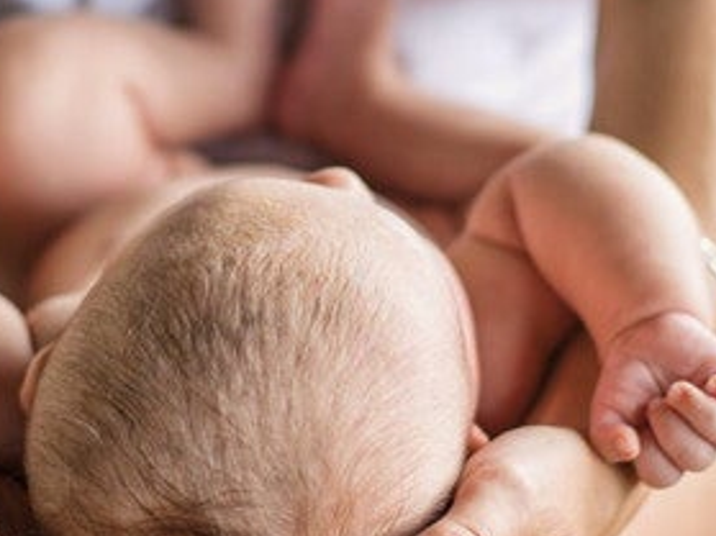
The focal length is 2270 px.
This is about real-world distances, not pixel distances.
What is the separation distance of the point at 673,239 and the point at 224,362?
0.22 metres

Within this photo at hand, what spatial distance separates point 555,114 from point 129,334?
0.54 m

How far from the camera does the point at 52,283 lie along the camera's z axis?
1.08 metres

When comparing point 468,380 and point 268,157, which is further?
point 268,157

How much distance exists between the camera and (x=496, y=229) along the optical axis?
3.17 feet

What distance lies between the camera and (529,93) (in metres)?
1.28

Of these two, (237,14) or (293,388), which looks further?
(237,14)

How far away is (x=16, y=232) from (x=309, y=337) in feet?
1.43

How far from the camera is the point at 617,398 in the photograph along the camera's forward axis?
86cm

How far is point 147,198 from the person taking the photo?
1.09 m

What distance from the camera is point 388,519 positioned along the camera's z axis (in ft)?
2.56

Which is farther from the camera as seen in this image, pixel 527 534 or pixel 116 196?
pixel 116 196

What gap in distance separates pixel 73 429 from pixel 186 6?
0.55m

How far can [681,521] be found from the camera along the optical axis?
39.4 inches

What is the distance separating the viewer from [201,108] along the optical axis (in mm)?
1228

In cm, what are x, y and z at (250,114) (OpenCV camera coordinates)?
(-6, -8, 126)

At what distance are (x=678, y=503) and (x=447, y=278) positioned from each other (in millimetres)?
198

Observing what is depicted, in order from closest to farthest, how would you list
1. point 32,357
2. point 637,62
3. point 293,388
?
point 293,388, point 32,357, point 637,62

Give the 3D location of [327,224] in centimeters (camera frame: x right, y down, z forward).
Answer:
(-1, -2, 81)

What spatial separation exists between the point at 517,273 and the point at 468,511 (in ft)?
0.63

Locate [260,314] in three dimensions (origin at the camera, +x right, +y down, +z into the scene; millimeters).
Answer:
(-33, 16, 766)

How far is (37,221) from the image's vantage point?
1.16m

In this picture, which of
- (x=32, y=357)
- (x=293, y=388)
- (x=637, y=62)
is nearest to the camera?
(x=293, y=388)
